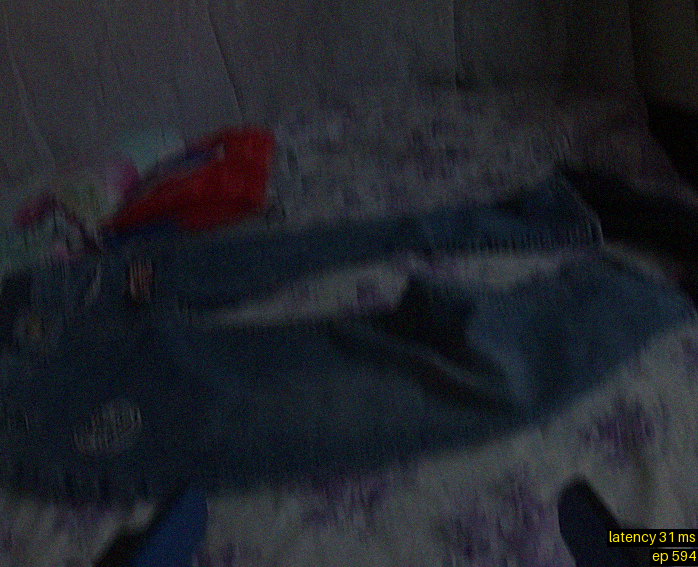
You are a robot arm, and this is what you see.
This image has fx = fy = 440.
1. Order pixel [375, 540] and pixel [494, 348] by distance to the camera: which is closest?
pixel [375, 540]
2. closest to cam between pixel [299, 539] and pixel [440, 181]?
pixel [299, 539]
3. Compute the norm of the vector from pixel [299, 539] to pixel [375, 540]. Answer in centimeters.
3.6cm
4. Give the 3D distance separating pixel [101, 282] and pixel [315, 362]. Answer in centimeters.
29.4cm
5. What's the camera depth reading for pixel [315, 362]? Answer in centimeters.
28.8cm
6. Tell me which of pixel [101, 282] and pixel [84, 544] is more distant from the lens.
pixel [101, 282]
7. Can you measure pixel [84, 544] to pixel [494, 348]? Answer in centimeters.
26.9cm
